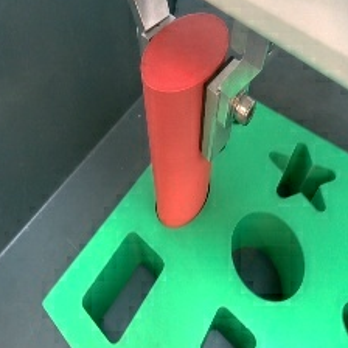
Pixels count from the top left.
- Please determine how far apart point (182, 135) and the rod @ (179, 118) are. Answer in cm. Format: JSON
- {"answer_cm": 0.9}
- Please report the distance between the lens and point (31, 112). Answer in cm. Format: JSON
- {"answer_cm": 24.0}
- How far does the rod @ (179, 118) lie from the point of view of this shot (cm)? Format: JSON
- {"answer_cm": 11.3}
- Kindly provide the distance between the block @ (190, 289) and point (179, 47). Answer in cm. Format: JSON
- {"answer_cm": 11.9}
- Next: point (179, 47) or point (179, 339), which is closer to the camera? Format: JSON
- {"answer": "point (179, 47)"}
